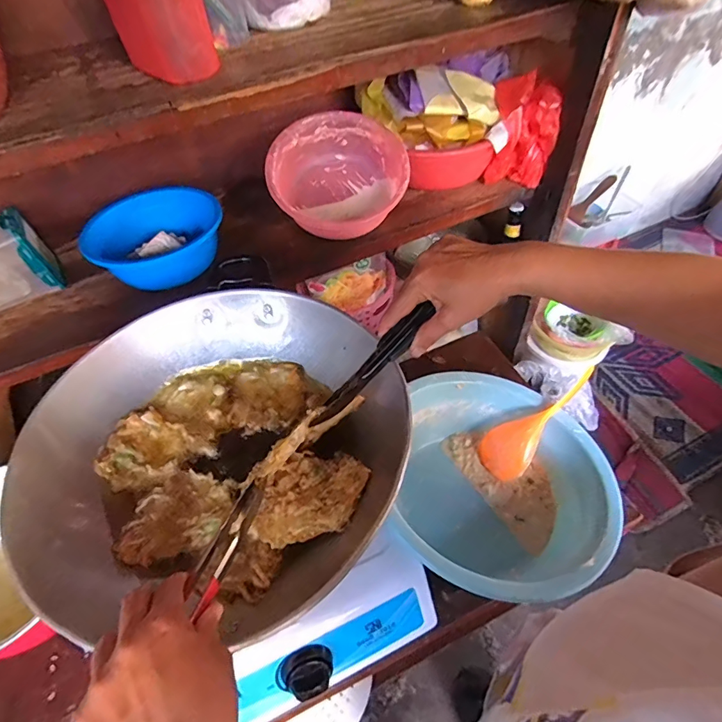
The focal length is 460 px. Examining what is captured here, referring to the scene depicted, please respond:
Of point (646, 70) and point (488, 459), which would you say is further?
point (646, 70)

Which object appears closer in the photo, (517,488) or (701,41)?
(517,488)

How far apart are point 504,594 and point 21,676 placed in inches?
21.50

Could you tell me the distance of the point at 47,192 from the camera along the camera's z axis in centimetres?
83.9

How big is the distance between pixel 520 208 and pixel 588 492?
61.0 centimetres

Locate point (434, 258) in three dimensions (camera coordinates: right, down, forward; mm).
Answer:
(64, -89, 397)

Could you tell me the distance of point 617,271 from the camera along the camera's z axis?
34.1 cm

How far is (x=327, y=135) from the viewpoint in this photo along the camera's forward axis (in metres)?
0.847

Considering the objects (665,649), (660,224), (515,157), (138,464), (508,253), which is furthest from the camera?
(660,224)

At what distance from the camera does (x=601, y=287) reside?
13.72 inches

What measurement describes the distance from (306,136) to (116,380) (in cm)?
55.5

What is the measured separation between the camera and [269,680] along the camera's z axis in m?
0.450

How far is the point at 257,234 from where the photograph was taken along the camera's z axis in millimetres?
849

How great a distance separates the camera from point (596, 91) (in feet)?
2.347

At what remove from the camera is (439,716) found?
1005mm

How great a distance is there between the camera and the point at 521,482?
606mm

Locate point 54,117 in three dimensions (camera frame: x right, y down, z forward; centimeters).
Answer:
(-36.3, -28.8, 54.1)

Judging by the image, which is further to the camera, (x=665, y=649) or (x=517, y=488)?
(x=517, y=488)

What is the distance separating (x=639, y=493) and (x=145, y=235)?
133.2 cm

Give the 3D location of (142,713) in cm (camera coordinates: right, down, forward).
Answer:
(-11.2, 18.1, 23.4)

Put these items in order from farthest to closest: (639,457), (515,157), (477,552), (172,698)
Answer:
(639,457)
(515,157)
(477,552)
(172,698)

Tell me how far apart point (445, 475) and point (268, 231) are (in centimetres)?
54.5

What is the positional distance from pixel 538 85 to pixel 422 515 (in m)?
0.725
